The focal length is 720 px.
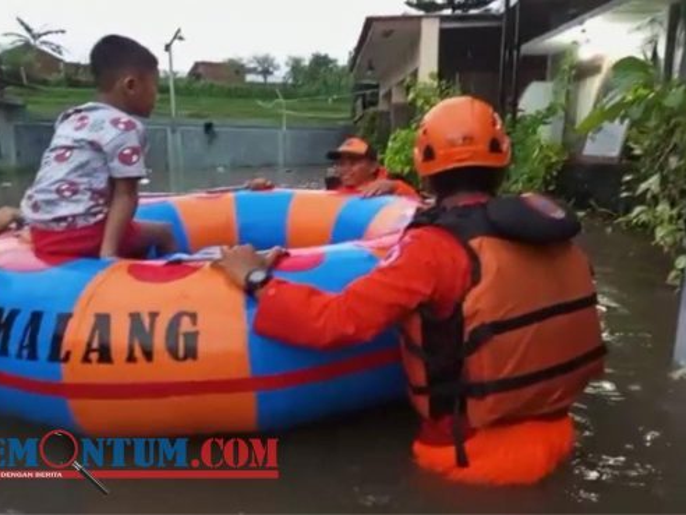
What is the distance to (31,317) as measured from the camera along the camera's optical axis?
2435 millimetres

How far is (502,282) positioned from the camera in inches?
82.6

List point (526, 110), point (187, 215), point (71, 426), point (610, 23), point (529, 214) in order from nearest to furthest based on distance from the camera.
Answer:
point (529, 214)
point (71, 426)
point (187, 215)
point (610, 23)
point (526, 110)

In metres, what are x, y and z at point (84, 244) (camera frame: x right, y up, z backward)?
(-0.98, 0.05, -2.74)

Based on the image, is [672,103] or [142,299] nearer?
[142,299]

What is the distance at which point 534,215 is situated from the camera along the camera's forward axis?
2094 millimetres

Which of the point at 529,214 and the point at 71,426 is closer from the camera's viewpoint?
the point at 529,214

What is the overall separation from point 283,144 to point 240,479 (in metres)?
23.0

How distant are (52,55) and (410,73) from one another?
39.3 m

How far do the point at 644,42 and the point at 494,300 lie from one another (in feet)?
22.5

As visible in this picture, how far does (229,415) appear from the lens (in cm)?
240

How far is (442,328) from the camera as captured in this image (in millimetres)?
2146

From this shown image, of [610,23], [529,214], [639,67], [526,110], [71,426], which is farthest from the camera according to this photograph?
[526,110]

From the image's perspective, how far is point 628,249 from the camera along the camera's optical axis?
6.20 meters

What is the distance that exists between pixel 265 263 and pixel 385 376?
606 millimetres

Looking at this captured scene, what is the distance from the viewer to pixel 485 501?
2163 millimetres

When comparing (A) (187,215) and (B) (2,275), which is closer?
(B) (2,275)

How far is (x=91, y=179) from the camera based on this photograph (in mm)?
2710

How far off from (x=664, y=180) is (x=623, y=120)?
0.33m

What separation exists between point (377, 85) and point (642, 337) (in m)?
21.1

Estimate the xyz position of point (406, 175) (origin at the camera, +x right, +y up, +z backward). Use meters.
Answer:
(0.75, 0.98, -8.54)

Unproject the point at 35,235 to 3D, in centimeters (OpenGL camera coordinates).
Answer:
(-117, 9, -278)

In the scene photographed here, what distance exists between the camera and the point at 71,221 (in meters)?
2.72
